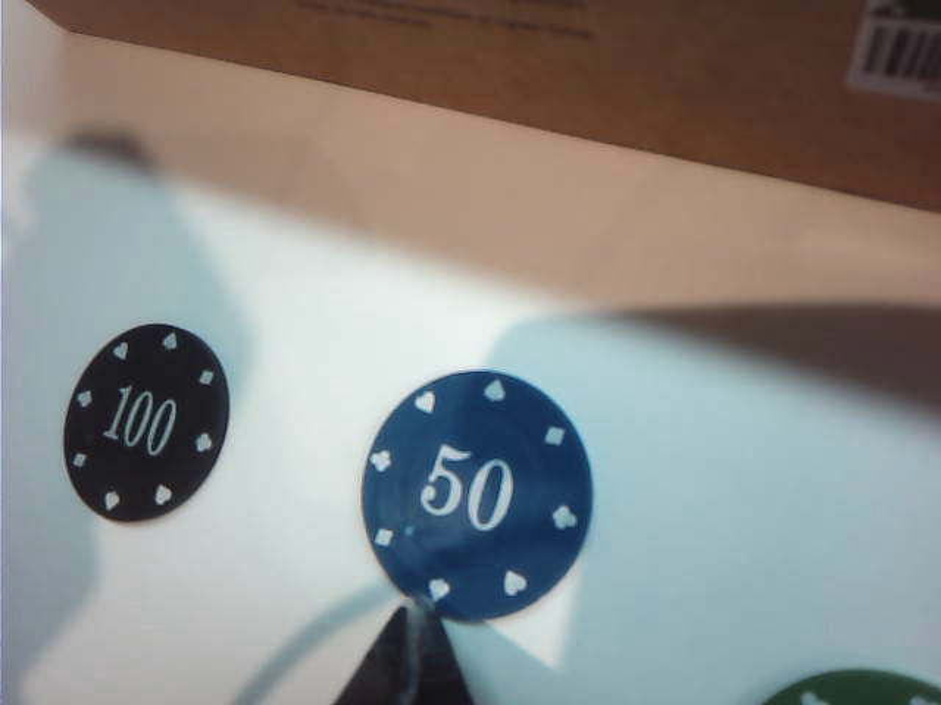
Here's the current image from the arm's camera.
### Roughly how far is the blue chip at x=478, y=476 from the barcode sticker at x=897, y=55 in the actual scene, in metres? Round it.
Approx. 0.08 m.

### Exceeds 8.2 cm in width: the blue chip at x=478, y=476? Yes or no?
No.

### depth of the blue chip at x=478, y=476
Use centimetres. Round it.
Approx. 11 cm.

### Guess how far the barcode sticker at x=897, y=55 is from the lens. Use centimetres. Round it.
Approx. 7 cm.

